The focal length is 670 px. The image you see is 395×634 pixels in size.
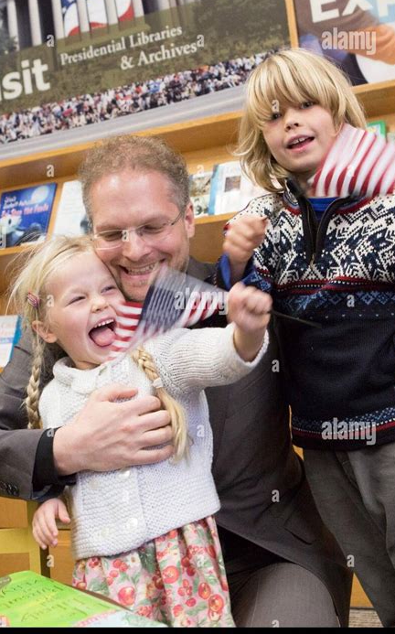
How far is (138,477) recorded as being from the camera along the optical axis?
0.64 meters

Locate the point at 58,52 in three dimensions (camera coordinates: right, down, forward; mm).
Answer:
(-319, -604, 1543)

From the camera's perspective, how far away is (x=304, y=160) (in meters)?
0.65

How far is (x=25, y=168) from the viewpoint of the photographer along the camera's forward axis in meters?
1.26

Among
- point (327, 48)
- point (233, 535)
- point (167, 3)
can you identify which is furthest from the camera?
point (167, 3)

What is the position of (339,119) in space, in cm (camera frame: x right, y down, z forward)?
(14, -20, 67)

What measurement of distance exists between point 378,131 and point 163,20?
787mm

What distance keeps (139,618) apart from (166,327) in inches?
10.5

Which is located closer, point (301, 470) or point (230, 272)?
point (230, 272)

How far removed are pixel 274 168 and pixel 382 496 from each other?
35 centimetres

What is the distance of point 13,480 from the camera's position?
27.1 inches

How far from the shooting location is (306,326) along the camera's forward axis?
0.67 metres

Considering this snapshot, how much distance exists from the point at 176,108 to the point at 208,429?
31.3 inches

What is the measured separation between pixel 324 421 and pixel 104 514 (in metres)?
0.23

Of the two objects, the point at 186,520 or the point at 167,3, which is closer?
the point at 186,520

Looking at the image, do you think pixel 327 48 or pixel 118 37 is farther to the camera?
pixel 118 37

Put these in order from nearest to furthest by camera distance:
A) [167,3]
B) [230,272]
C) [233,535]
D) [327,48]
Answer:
[230,272], [233,535], [327,48], [167,3]

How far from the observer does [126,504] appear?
63 cm

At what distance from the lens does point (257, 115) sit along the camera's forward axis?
0.70 meters

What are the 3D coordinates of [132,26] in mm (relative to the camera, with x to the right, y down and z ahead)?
(-143, -636, 1476)

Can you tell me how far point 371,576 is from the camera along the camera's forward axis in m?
0.69

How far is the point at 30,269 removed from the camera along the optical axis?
2.34ft

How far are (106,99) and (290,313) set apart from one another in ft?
3.13
